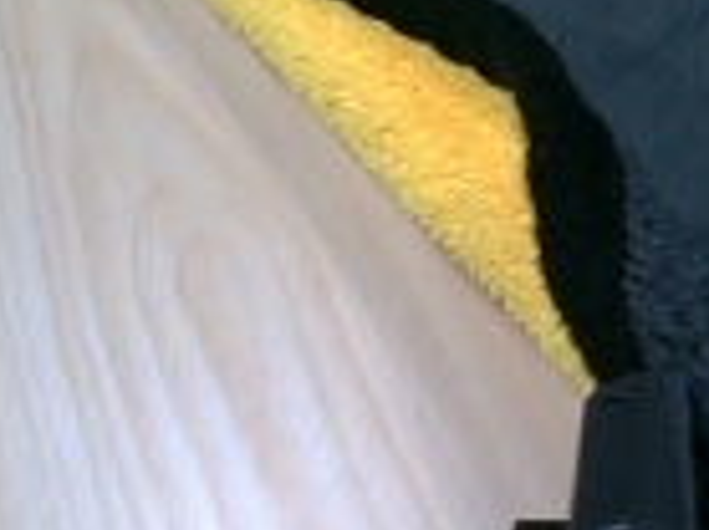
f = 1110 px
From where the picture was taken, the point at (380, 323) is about 15.9 centimetres away.
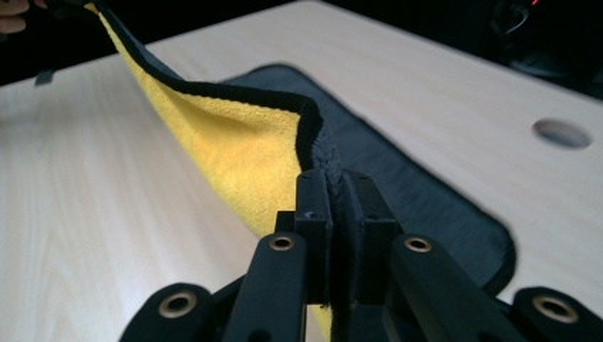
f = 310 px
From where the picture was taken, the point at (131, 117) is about 37.9 centimetres away.
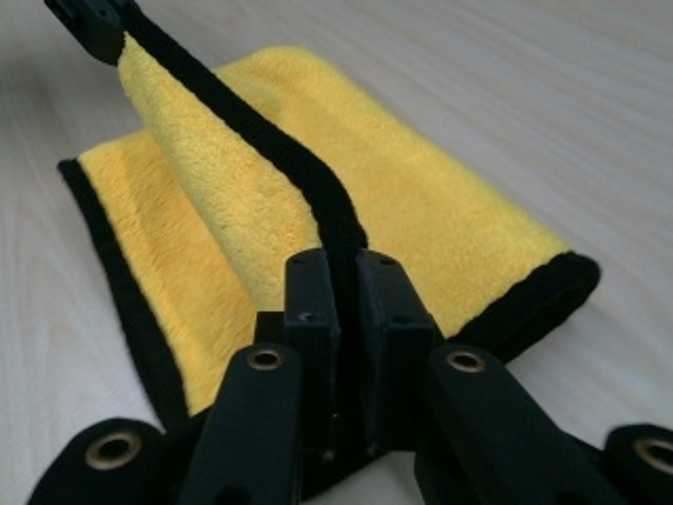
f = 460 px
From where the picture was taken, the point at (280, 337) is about 8.4 centimetres away.
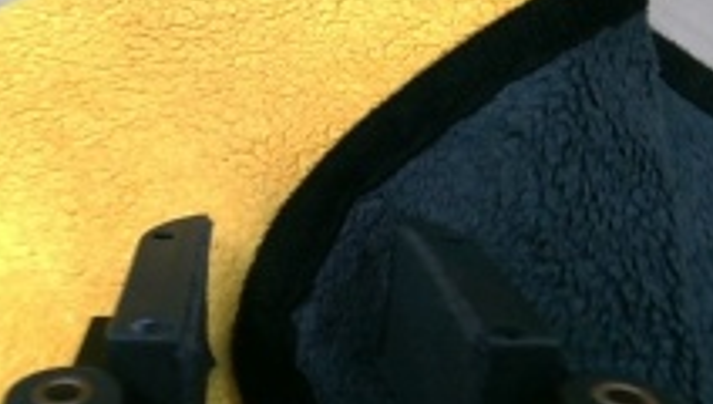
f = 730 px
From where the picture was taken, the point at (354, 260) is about 10.1 centimetres away.
